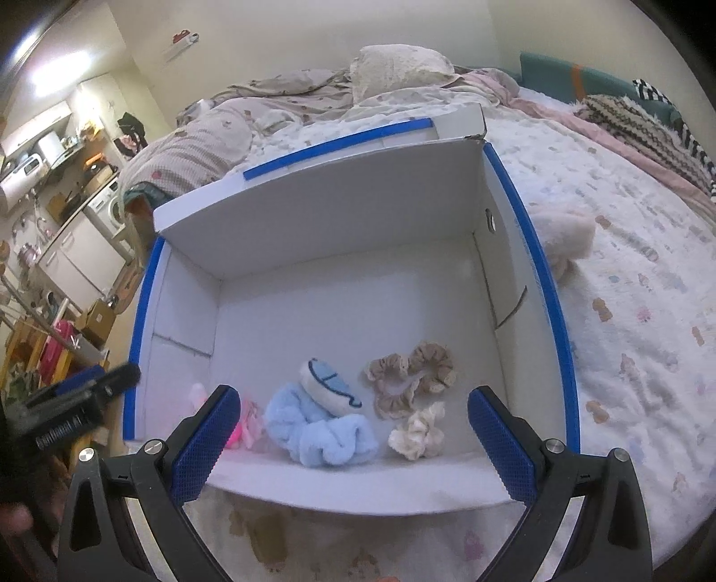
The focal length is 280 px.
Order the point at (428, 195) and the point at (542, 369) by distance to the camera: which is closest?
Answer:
the point at (542, 369)
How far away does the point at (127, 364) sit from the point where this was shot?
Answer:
approx. 14.7 cm
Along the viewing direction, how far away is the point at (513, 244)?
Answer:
approx. 16.2 cm
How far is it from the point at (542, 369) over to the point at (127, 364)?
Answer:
approx. 27.8 cm
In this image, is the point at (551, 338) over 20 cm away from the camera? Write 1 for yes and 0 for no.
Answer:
0
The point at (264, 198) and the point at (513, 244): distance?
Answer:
approx. 20.4 cm
